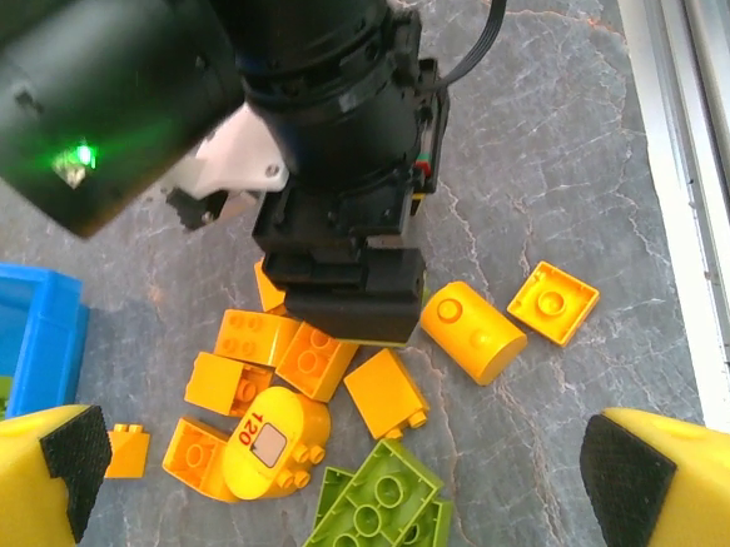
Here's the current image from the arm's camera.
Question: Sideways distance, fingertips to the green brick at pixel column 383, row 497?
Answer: Should be 1.7cm to the right.

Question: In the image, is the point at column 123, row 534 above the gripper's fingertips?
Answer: No.

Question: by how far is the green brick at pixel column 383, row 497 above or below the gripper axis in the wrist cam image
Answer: 12.4cm down.

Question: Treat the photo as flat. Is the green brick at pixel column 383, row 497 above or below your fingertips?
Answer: The green brick at pixel column 383, row 497 appears below the fingertips in the photo.

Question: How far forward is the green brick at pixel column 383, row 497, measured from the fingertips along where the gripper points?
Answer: It's 8.0cm.

